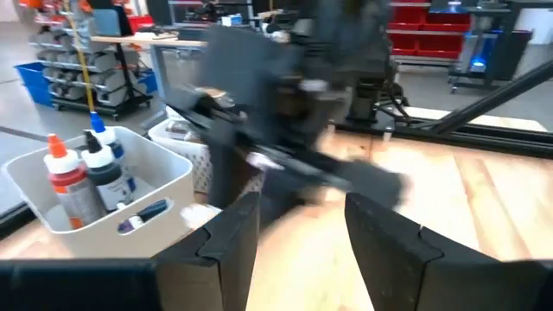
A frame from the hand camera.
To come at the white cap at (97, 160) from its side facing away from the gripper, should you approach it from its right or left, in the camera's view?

Left

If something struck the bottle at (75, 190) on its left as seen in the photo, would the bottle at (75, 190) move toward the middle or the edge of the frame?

The middle

